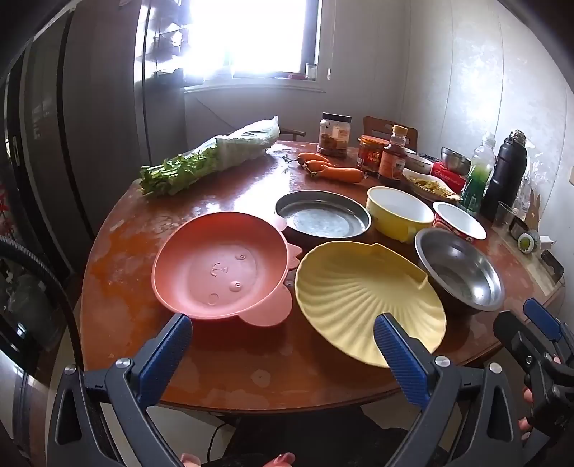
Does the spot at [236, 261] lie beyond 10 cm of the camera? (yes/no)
yes
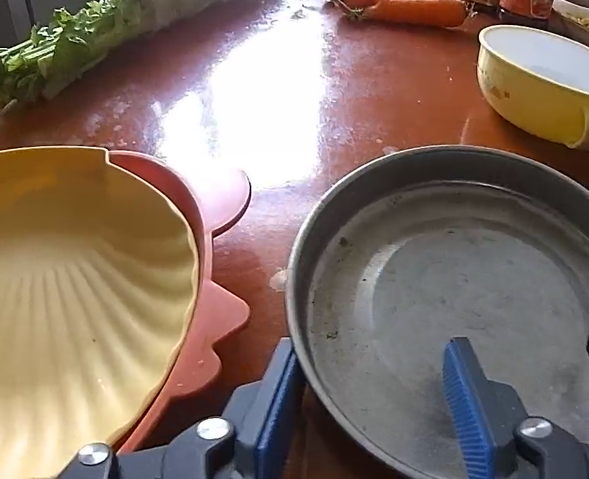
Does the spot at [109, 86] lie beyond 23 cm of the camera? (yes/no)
yes
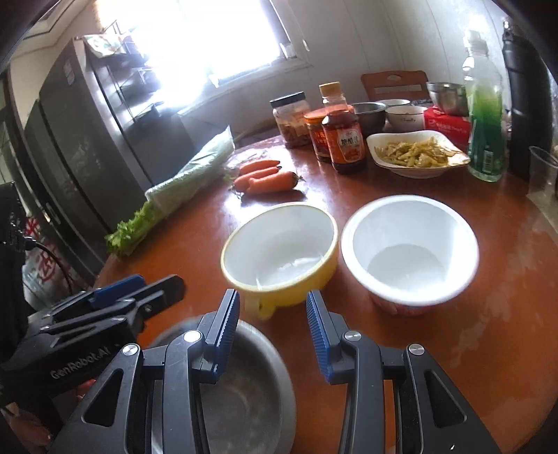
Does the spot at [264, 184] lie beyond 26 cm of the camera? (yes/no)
yes
